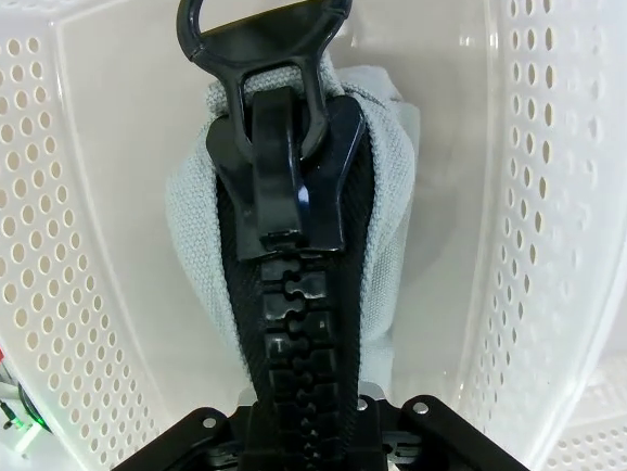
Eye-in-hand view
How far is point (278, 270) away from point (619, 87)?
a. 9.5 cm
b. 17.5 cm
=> a
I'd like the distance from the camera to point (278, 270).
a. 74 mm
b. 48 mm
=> a
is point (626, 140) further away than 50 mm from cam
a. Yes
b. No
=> a
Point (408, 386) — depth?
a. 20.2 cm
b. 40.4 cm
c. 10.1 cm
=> a
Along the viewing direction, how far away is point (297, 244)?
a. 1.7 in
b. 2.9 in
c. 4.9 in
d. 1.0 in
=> b
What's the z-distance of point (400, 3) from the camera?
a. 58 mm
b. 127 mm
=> b
